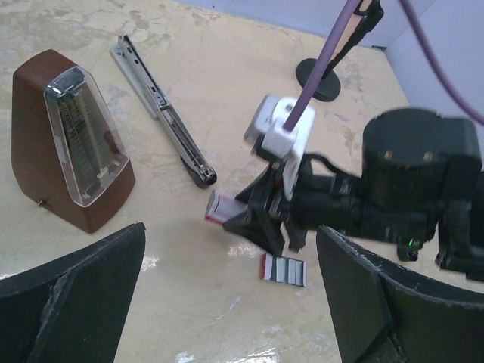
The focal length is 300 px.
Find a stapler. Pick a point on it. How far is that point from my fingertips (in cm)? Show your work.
Where the fingertips would meet: at (230, 232), depth ≈ 14.8 cm
Stapler: at (162, 113), depth ≈ 44.4 cm
Forward = object depth − fingertip depth = 44.4 − 14.8 = 29.6 cm
Right of the fingertips ≈ -11.8 cm
Down from the fingertips ≈ -13.0 cm
Straight-line distance = √(forward² + right² + down²) = √(29.6² + (-11.8)² + (-13.0)²) = 34.4 cm
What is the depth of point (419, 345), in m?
0.06
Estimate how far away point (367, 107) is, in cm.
72.1
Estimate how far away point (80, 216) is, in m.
0.33
